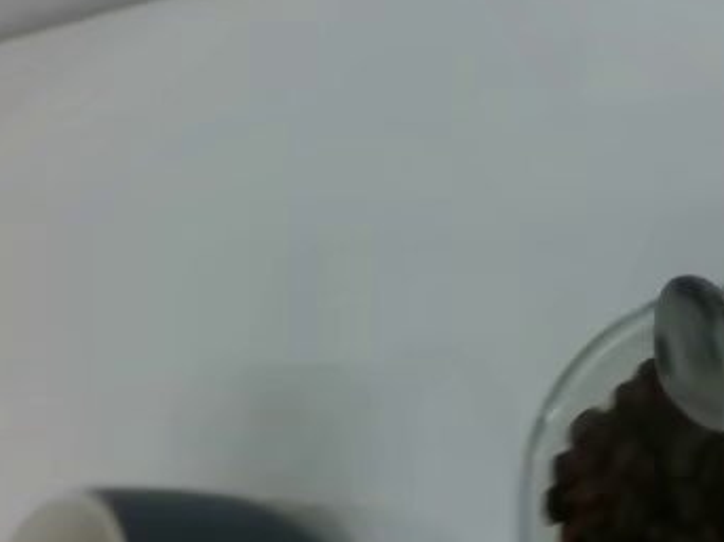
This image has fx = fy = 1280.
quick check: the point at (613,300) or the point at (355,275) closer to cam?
the point at (613,300)
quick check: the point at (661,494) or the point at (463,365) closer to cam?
the point at (661,494)
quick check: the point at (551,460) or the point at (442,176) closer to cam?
the point at (551,460)
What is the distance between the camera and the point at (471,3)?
460 mm
